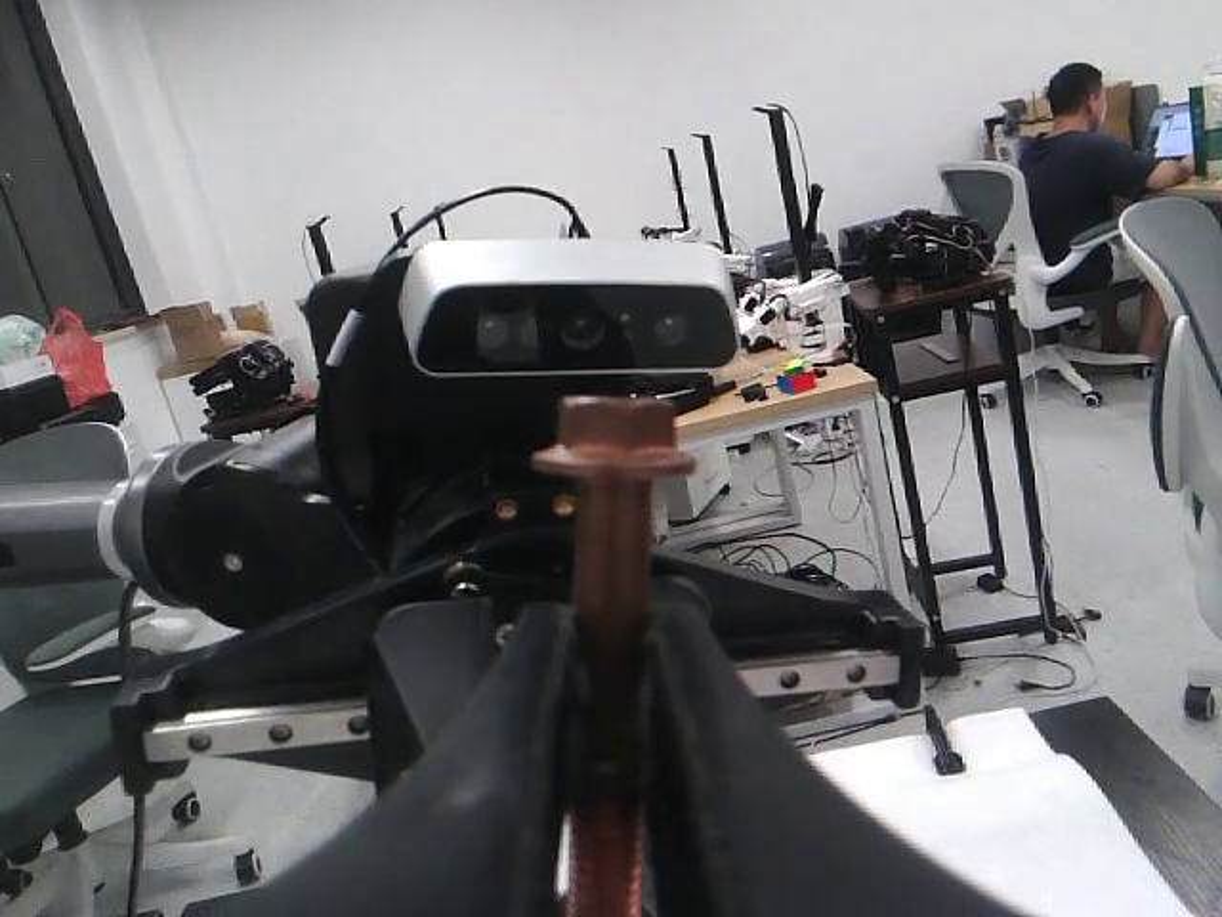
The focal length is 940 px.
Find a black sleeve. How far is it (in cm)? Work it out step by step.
Pixel: (1127, 167)
Edges: (1096, 157), (1143, 181)
Apparent size = √((1143 - 1096)² + (181 - 157)²) = 53 px
True size ≈ 18.4 cm
Distance = focal length × true size / apparent size = 940 × 18.4 / 53 = 326.3 cm
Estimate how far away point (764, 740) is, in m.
0.086
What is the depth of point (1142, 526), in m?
2.596
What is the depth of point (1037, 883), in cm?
61.9
